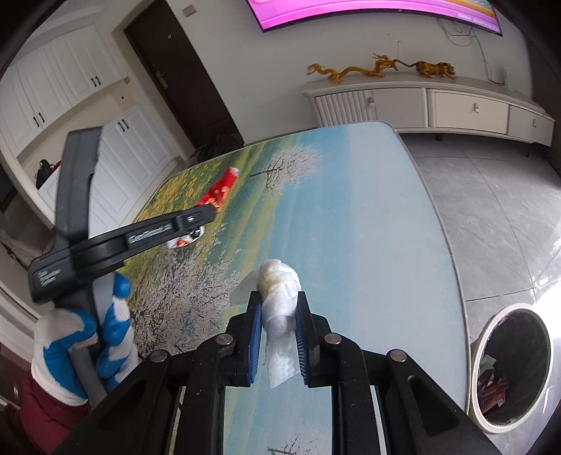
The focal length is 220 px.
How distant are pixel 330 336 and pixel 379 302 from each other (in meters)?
0.094

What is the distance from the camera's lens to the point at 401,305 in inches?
5.63

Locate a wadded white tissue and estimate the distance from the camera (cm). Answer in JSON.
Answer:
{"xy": [281, 291], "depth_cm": 11.2}

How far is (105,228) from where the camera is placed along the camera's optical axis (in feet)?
4.742

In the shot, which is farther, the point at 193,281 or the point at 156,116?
the point at 156,116

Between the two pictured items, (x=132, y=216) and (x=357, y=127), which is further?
(x=132, y=216)

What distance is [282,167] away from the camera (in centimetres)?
32.6

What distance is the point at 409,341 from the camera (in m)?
0.124

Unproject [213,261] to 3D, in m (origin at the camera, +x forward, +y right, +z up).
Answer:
(0.252, -0.076, -0.021)

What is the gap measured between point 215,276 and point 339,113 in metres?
1.028

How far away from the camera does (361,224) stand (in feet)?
0.671

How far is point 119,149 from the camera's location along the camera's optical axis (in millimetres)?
1490

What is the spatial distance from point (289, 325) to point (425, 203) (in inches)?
7.64

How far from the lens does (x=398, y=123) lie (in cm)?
84.8

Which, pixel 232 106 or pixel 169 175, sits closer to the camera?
pixel 232 106

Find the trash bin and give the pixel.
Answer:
(512, 368)

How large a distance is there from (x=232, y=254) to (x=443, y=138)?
1.402 meters

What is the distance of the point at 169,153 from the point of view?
2.087 m

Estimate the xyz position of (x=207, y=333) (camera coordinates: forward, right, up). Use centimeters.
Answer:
(19.2, -6.9, -8.8)
